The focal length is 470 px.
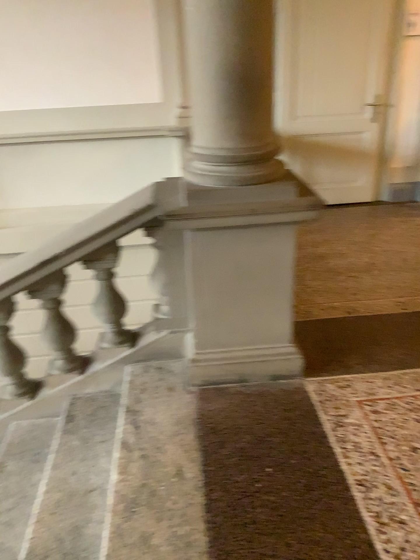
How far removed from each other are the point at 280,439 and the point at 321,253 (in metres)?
2.08

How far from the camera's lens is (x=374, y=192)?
4.87 metres

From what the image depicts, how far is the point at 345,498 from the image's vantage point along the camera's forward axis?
1.67 metres

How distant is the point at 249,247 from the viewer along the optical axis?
80.4 inches

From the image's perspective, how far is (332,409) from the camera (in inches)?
82.4

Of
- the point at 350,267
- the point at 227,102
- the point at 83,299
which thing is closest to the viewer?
the point at 227,102

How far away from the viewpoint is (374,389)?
2.20m

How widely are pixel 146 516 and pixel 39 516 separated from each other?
0.54 m

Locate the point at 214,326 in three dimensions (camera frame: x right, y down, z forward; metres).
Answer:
(0.03, 0.25, 2.21)

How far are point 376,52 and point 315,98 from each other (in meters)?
0.68

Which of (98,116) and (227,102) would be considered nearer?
(227,102)

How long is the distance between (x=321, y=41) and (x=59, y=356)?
3654mm

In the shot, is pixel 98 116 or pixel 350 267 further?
pixel 98 116

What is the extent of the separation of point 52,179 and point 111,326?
9.12 ft

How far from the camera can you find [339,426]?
78.5 inches

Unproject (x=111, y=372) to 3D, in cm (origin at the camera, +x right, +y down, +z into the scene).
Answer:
(-53, 53, 253)

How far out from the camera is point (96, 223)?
2354 mm

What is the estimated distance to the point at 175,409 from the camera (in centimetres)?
215

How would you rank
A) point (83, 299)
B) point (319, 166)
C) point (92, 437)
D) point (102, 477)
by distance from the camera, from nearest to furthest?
point (102, 477), point (92, 437), point (83, 299), point (319, 166)

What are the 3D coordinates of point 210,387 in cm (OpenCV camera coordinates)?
(0, 56, 228)

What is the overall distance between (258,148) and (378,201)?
3.43 metres

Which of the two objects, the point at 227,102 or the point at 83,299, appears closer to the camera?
the point at 227,102

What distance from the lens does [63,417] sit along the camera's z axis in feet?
8.21
